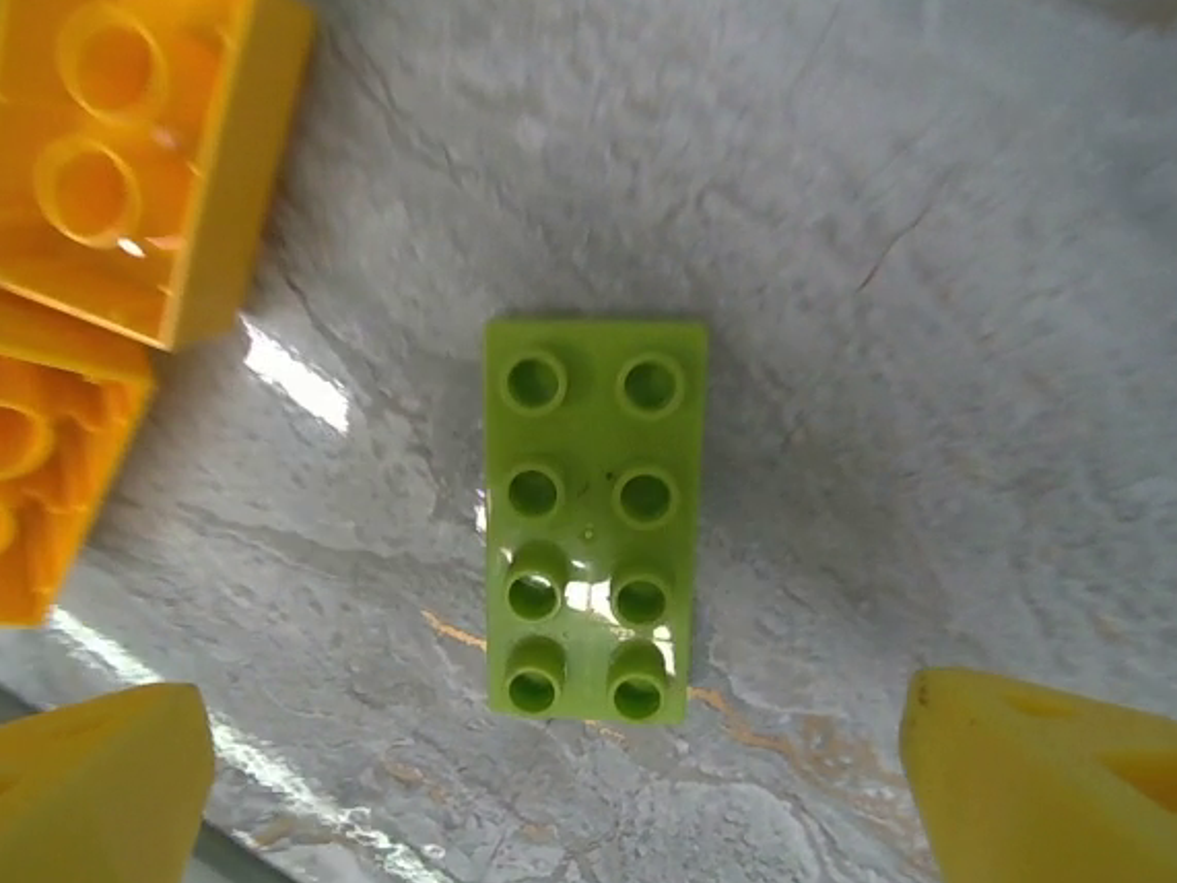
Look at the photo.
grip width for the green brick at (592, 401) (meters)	0.030
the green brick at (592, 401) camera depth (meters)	0.115
